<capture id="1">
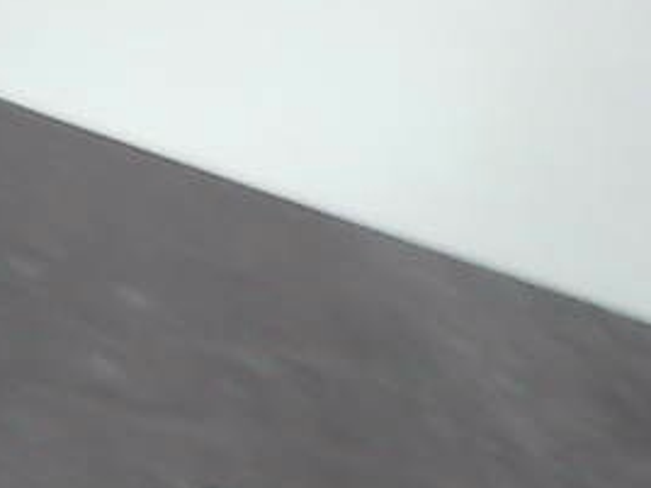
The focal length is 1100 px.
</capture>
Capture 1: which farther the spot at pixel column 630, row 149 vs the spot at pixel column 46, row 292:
spot at pixel column 630, row 149
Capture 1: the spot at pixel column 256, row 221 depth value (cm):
76
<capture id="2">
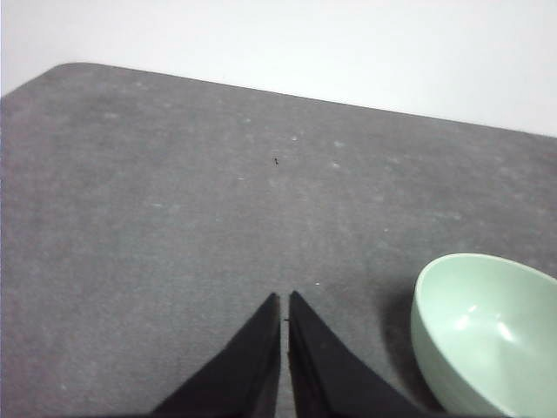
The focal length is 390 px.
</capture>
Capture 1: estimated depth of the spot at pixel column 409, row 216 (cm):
85
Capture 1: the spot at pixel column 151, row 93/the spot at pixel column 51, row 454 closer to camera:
spot at pixel column 51, row 454
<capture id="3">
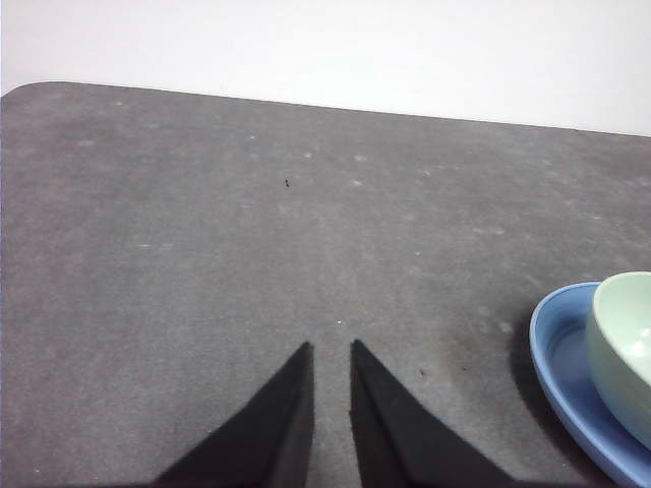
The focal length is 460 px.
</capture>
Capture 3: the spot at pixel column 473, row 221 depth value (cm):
46
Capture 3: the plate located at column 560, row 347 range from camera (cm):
31
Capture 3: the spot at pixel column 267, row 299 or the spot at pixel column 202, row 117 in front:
spot at pixel column 267, row 299
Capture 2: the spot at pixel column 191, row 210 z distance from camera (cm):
36
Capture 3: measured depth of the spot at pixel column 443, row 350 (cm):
30
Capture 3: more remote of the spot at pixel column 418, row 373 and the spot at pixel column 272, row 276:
spot at pixel column 272, row 276
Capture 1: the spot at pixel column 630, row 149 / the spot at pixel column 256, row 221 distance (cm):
29
